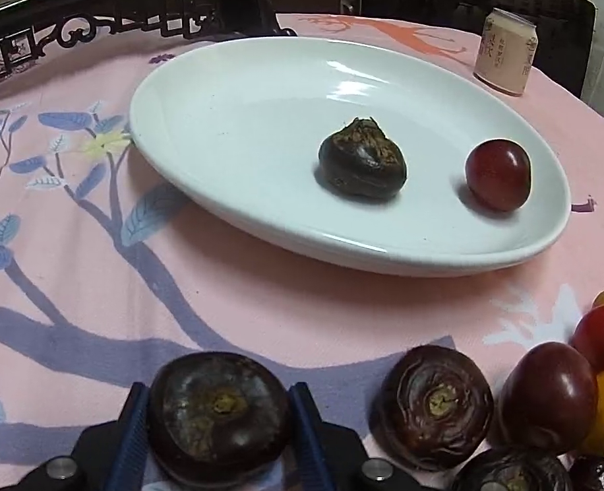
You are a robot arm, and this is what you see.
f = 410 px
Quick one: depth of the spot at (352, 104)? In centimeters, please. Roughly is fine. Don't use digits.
Twenty-eight centimetres
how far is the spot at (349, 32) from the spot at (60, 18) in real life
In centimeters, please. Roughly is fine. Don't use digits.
Thirty-four centimetres
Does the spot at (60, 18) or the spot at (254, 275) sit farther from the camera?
The spot at (60, 18)
